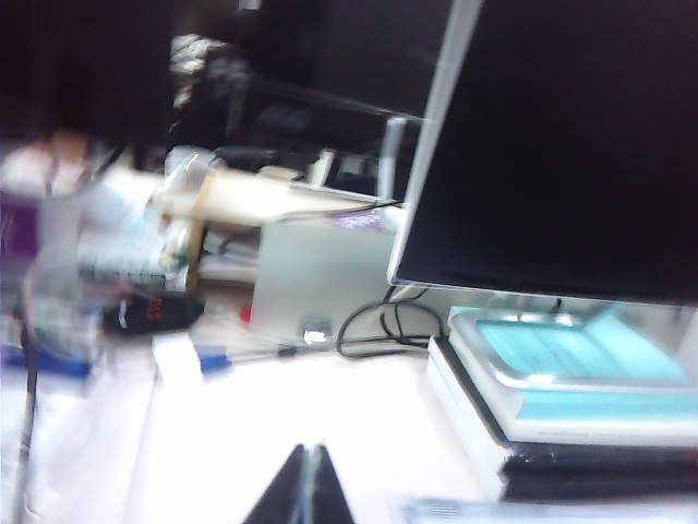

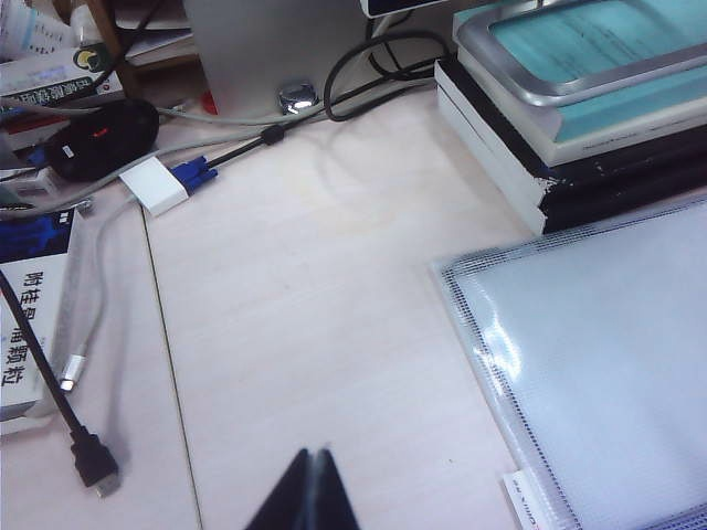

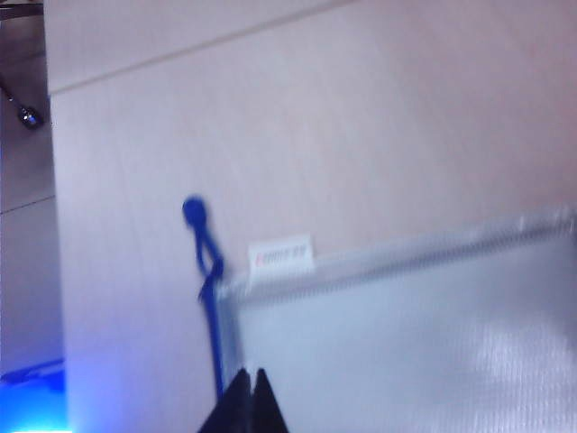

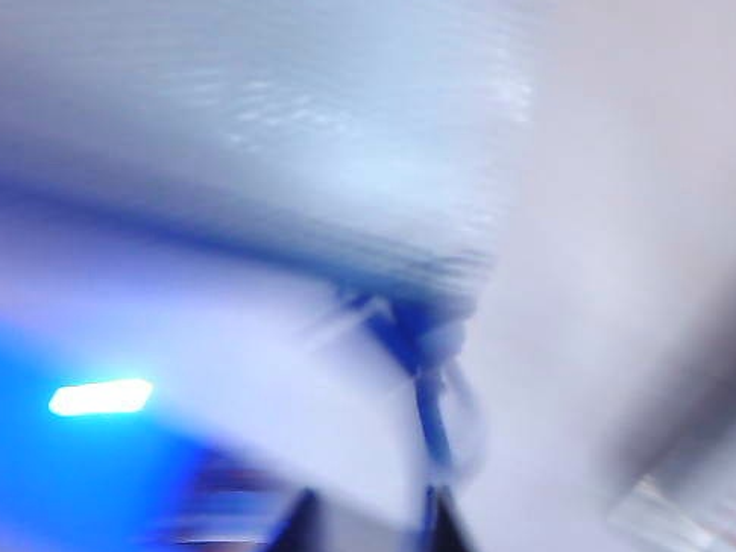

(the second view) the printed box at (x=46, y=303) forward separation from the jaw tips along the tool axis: 0.257 m
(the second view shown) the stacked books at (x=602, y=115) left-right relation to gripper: Right
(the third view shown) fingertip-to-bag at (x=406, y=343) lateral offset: Right: 0.073 m
